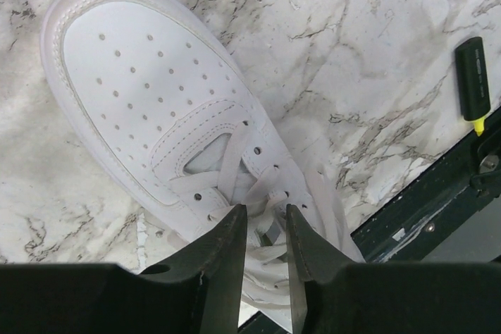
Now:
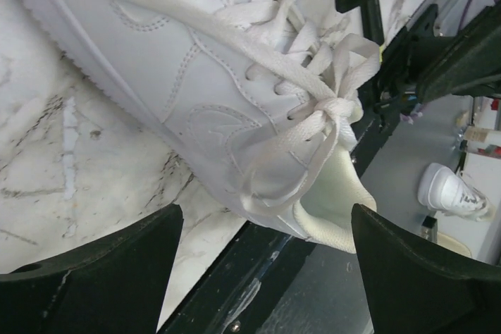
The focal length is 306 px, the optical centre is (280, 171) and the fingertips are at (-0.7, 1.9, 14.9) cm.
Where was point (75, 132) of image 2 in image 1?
[145, 234]
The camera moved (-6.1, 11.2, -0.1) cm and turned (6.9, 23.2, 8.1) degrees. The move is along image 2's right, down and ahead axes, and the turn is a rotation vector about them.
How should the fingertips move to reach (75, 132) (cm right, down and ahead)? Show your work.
Same point in image 1: (145, 234)
Lens distortion: small
Without the rotation = (145, 234) rotated by (-6.9, -23.2, -8.1) degrees = (-40, 340)
Disparity in y = 340 - 132 = 208 px
Pixels from centre = 340 - 171 = 169 px
Depth = (focal length × move down - pixels from centre × move ahead) / disparity = (306 × 11.2 - 169 × (-0.1)) / 208 = (3427.2 - (-16.9)) / 208 = 3444.1 / 208 = 16.6 cm
Right of the camera ≈ -11.3 cm
Down from the camera ≈ -2.1 cm
Offset = (right, down, depth) - fingertips = (-11.3, -2.1, 16.6) - (-0.7, 1.9, 14.9) = (-10.6, -4.0, 1.7) cm
Is that point where the fingertips would close? no
